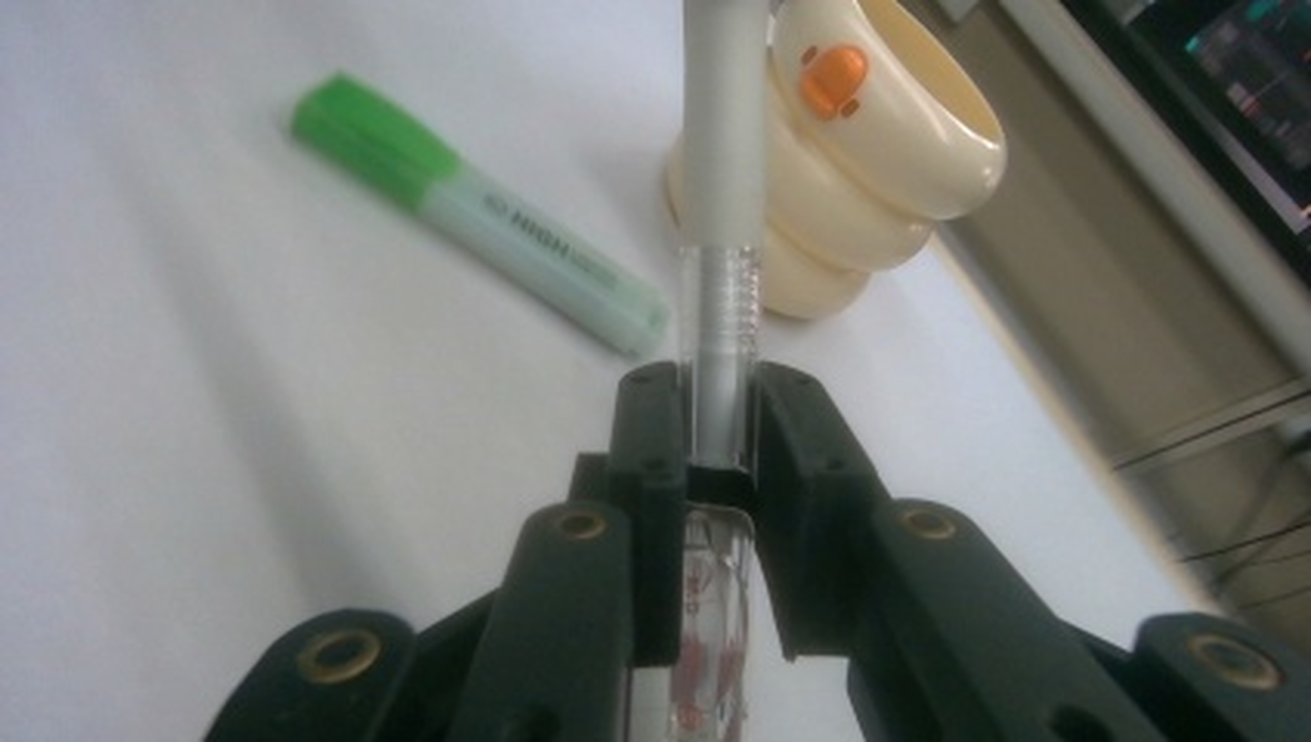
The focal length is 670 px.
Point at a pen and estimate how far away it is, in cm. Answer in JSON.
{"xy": [354, 125], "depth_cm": 18.4}
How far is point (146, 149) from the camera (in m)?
0.159
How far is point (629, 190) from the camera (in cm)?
27.0
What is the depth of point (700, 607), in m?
0.083
